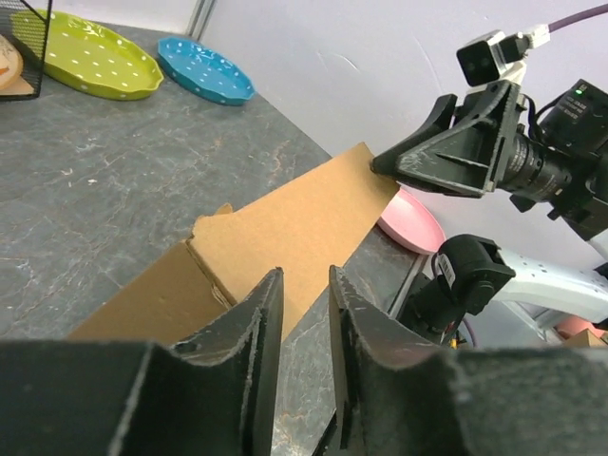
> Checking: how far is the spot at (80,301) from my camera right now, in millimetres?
304 mm
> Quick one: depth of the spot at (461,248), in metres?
0.481 m
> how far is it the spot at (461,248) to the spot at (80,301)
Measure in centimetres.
42.5 cm
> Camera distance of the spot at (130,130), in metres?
0.494 m
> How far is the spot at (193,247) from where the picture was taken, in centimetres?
16.5 cm
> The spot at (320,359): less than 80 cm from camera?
yes
